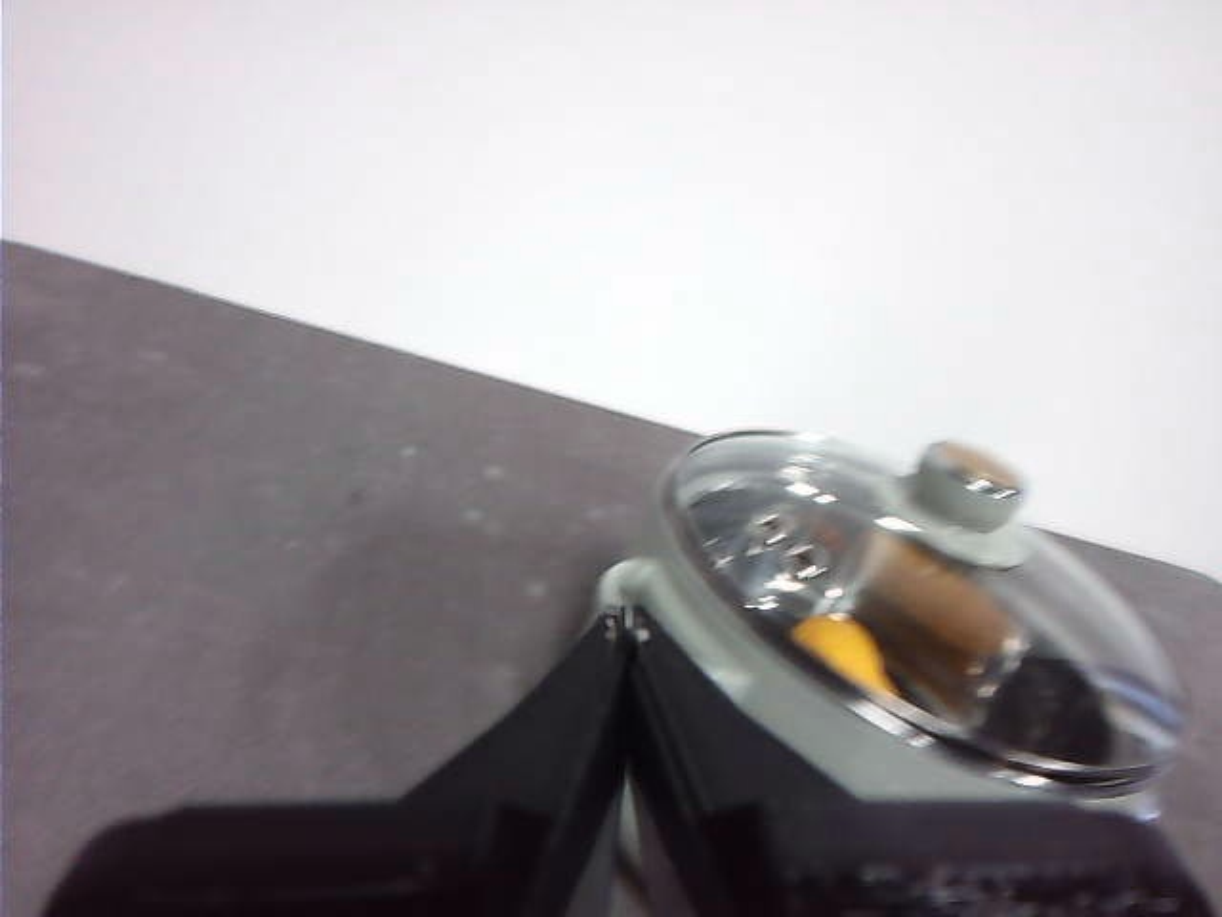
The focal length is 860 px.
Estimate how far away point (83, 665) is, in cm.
36.1
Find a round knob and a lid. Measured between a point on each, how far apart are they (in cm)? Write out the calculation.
Round knob: pixel (961, 482), depth ≈ 36.3 cm
Lid: pixel (995, 625), depth ≈ 44.3 cm
Offset across the image ≈ 8.9 cm
Depth offset = 44.3 − 36.3 = 8.0 cm
Straight-line distance = √(offset across the image² + depth offset²) = √(8.9² + 8.0²) = 12.0 cm
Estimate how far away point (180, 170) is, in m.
0.709
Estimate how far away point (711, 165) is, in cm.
77.5
